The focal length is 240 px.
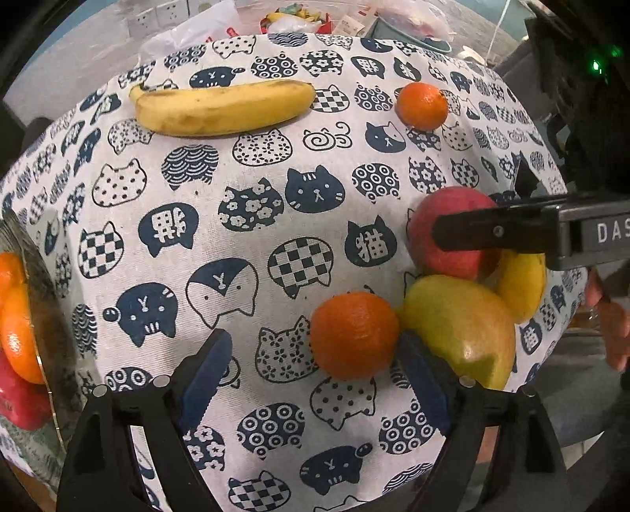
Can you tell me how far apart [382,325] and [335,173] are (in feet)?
0.365

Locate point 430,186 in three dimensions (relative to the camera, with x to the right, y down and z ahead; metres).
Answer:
(0.101, -0.069, 0.184)

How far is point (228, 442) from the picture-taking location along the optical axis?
108mm

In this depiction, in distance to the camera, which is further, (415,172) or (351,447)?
(415,172)

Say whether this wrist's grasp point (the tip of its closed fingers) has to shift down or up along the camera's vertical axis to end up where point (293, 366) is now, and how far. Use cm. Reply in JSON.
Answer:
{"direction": "down", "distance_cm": 2.3}

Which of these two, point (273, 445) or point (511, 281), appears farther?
point (273, 445)

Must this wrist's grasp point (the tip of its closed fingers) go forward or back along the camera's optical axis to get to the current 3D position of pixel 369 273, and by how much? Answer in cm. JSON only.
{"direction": "forward", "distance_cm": 2.6}

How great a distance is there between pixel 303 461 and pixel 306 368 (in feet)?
0.208

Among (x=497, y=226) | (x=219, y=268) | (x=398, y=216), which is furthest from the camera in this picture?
(x=398, y=216)

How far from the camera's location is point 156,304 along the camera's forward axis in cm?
11.3

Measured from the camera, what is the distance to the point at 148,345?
0.351ft

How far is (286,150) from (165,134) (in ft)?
0.296

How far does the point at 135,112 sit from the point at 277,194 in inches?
5.54

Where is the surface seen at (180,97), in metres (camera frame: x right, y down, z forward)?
(-0.086, -0.108, 0.110)

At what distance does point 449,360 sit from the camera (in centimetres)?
9.5

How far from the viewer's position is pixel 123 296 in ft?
0.347

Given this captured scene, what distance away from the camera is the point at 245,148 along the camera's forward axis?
14.8cm

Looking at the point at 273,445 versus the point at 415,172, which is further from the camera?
the point at 415,172

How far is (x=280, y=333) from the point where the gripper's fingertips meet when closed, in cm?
2.0

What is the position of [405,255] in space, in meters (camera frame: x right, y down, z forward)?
(0.066, -0.007, 0.164)

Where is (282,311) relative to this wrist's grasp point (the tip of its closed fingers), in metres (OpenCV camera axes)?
(-0.018, -0.008, 0.008)

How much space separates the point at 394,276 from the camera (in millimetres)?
160

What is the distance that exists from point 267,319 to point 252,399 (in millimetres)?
49

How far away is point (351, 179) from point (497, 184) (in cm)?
18.7

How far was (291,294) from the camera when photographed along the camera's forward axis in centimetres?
14.2

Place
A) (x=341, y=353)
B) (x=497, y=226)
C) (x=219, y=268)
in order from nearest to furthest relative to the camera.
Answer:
(x=497, y=226) → (x=341, y=353) → (x=219, y=268)

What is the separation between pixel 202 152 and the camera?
0.139 metres
